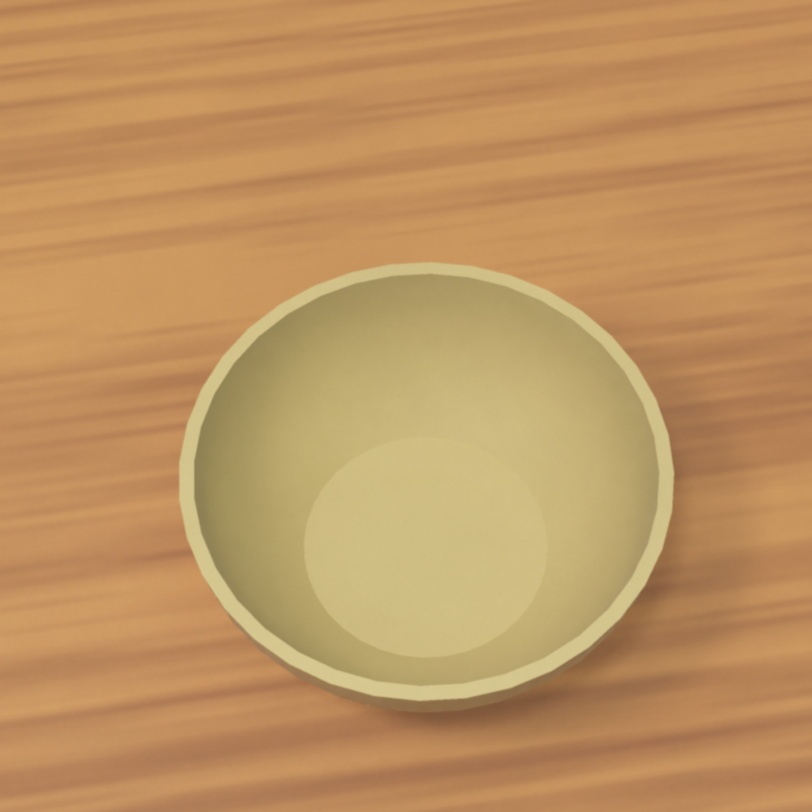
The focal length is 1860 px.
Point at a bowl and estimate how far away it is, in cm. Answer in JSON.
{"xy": [426, 485], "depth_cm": 42.5}
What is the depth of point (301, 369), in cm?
41.8
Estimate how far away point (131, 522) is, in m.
0.426
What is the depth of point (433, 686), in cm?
36.2
